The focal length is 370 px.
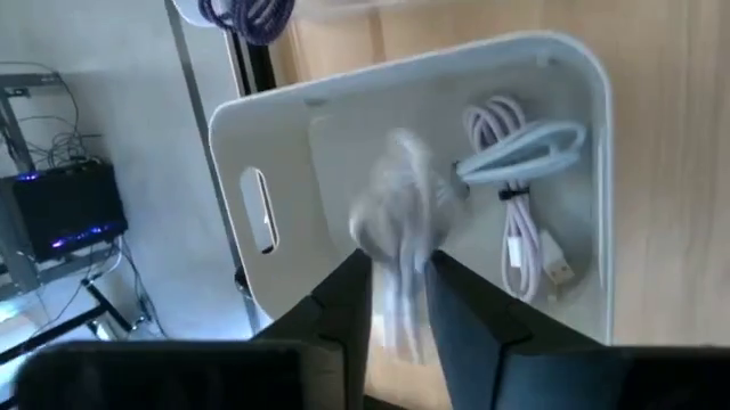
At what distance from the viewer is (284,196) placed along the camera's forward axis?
24.0 centimetres

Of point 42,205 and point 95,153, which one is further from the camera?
point 95,153

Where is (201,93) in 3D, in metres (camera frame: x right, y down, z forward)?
(-0.743, -0.512, 1.642)

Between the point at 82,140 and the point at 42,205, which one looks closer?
the point at 42,205

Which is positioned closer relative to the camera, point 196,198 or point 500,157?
point 500,157

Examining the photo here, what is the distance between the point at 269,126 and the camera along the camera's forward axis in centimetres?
22.4

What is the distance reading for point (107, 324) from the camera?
2684mm

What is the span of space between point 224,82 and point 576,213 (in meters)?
1.618

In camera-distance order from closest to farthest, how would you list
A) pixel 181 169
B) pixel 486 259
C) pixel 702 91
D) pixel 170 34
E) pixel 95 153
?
1. pixel 702 91
2. pixel 486 259
3. pixel 170 34
4. pixel 181 169
5. pixel 95 153

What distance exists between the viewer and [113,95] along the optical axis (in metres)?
2.003

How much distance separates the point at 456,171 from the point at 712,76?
11.6 cm

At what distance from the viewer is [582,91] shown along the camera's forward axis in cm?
17.6

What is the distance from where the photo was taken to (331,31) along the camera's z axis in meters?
0.236

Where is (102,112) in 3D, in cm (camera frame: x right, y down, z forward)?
(-153.9, -55.7, 211.8)

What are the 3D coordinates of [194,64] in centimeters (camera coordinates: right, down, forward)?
(-75.7, -63.1, 160.5)

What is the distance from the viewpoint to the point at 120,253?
258.4cm

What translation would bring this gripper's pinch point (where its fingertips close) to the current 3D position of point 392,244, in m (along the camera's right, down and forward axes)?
(-0.002, -0.008, 0.002)

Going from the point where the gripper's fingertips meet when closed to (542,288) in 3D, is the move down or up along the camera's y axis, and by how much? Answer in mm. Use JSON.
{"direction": "down", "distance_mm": 26}

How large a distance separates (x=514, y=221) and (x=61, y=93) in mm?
2950

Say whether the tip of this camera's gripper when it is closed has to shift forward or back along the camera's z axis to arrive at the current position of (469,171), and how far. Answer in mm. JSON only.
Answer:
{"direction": "forward", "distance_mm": 94}

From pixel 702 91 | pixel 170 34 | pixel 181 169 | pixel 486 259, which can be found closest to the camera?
pixel 702 91

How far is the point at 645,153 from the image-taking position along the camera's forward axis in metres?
0.174

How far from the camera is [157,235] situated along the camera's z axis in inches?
87.98

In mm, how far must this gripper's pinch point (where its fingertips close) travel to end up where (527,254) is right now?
123

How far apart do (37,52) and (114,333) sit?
1.949m

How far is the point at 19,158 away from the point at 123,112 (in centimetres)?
72.1

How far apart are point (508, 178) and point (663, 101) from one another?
7.3 centimetres
